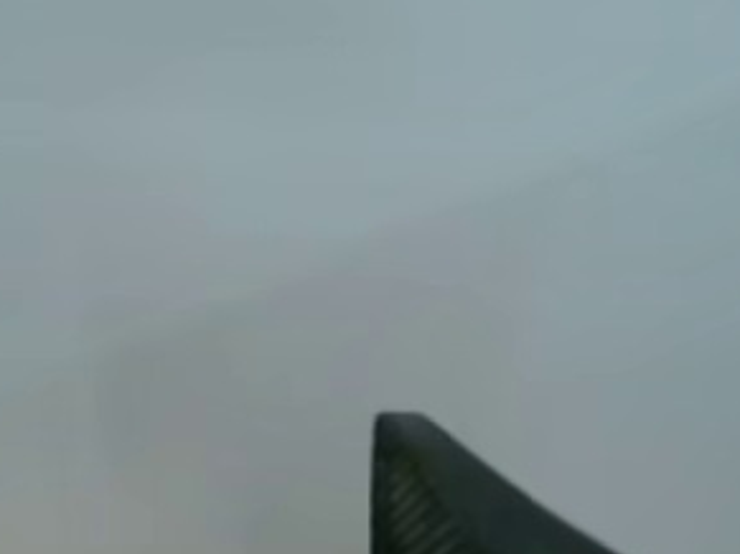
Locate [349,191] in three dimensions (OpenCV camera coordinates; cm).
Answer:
(-0.6, -2.4, 27.3)

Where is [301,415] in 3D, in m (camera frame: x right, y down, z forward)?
(-0.025, 0.049, 0.357)

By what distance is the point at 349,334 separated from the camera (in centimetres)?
32.0

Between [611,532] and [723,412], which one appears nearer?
[723,412]

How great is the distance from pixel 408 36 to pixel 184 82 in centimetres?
5.8

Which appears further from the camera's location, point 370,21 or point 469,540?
point 370,21

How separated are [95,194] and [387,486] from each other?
19.1cm

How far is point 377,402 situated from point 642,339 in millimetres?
89

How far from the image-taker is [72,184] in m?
0.276

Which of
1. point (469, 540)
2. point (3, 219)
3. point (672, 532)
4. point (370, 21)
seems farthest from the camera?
point (672, 532)

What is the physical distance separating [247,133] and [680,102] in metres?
0.106

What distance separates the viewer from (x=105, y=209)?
0.932 feet

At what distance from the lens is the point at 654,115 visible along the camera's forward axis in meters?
0.248

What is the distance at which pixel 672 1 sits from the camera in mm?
224

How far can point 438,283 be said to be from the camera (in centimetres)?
29.9

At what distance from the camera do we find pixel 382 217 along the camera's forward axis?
0.916 feet

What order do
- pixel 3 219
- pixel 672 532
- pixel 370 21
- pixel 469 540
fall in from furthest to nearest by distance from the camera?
pixel 672 532 > pixel 3 219 > pixel 370 21 > pixel 469 540

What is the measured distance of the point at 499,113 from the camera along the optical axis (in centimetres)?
25.0

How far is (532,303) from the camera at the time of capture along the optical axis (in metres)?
0.303

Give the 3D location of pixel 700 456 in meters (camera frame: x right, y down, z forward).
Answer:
(0.108, 0.059, 0.355)

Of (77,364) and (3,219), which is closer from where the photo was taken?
(3,219)

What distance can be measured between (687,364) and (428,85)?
0.132 m

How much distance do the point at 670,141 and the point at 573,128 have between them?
2.4cm
